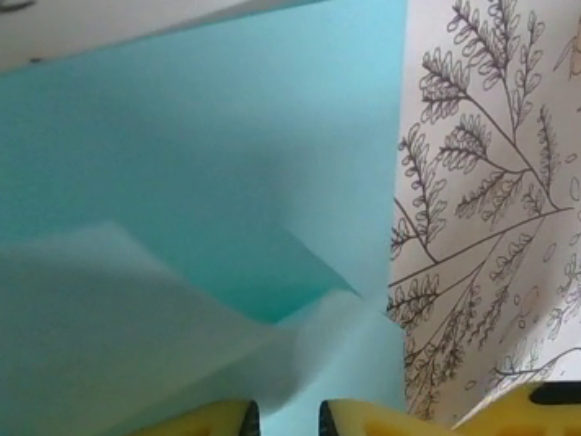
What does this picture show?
It shows a close-up of curling light-blue, paper-like material beside a pale surface with a leafy branch pattern, with yellow gripper fingers at the bottom.
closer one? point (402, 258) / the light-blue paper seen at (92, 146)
light-blue paper seen at (92, 146)
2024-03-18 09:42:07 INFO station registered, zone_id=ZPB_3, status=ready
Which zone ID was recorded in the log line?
The recorded zone ID is ZPB_3.
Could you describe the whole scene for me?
Smooth light-blue sheets, one of them curling or folded over, fill most of the view. To the right is a pale surface printed with dark line drawings of leafy branches. Two yellow gripper fingers with dark tips reach in from the bottom edge.
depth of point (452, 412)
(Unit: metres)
0.156
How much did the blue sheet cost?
I can't tell its price from the photo.
